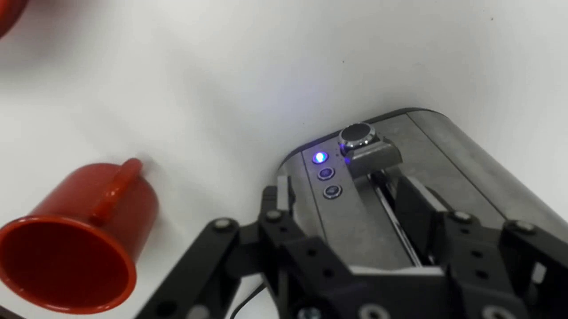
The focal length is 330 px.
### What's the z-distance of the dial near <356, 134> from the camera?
0.205 m

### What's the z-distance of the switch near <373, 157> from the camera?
0.181 m

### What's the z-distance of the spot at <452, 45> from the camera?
0.221 m

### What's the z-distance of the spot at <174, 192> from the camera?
0.274 m

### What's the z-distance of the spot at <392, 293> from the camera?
0.089 m

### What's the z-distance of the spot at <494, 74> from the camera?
0.232 m

